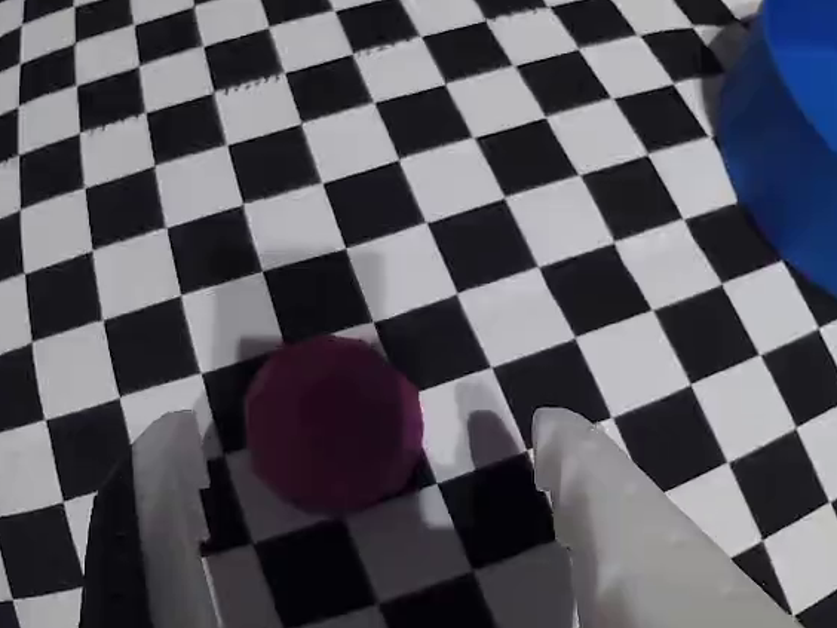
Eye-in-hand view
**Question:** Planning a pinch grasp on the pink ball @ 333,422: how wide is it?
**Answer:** About 33 millimeters

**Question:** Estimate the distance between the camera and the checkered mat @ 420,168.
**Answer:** About 201 millimeters

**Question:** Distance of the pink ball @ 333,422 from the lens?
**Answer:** About 141 millimeters

